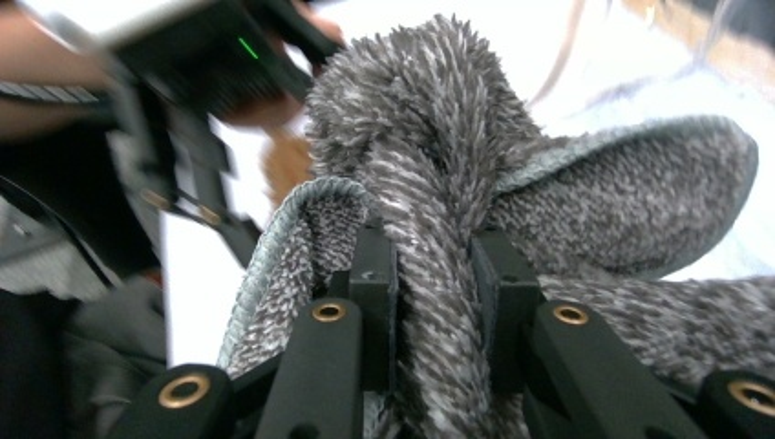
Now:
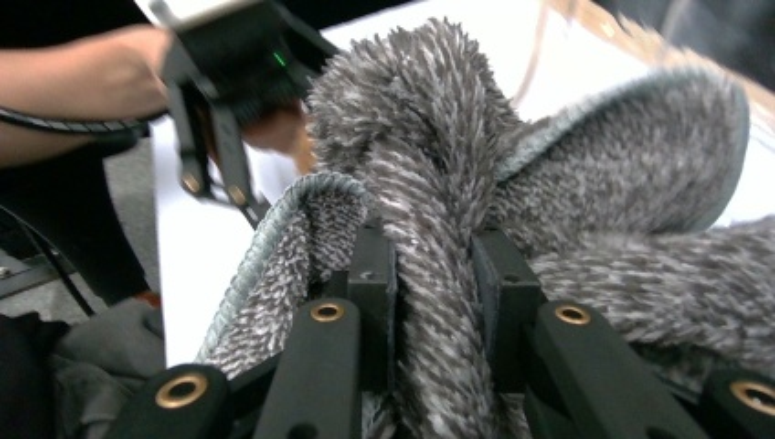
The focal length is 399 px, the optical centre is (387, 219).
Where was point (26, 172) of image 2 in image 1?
[33, 147]
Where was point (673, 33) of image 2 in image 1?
[726, 18]
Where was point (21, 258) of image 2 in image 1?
[35, 217]
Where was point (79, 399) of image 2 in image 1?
[89, 379]
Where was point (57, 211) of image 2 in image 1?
[66, 184]
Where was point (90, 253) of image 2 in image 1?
[100, 226]
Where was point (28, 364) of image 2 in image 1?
[37, 348]
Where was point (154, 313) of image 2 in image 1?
[163, 294]
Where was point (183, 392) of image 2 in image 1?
on the gripper
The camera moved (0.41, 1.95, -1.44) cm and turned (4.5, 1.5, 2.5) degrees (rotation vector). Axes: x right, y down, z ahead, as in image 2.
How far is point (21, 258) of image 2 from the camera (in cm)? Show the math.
In image 1: (35, 217)
Lens distortion: small
Without the rotation = (35, 217) rotated by (-4.5, -1.5, -2.5) degrees = (15, 265)
Disparity in y = 265 - 258 = 7 px, too small to triangulate
Estimated depth ≈ 122.6 cm
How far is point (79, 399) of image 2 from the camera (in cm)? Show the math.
In image 1: (89, 379)
Lens distortion: small
Without the rotation = (89, 379) rotated by (-4.5, -1.5, -2.5) degrees = (69, 435)
Disparity in y = 435 - 399 = 36 px
Pixels from centre = 435 - 219 = 216 px
Depth = (focal length × move down - pixels from centre × move ahead) / disparity = (399 × 1.95 - 216 × (-1.44)) / 36 = (778.05 - (-311.04)) / 36 = 1089.09 / 36 = 30.3 cm
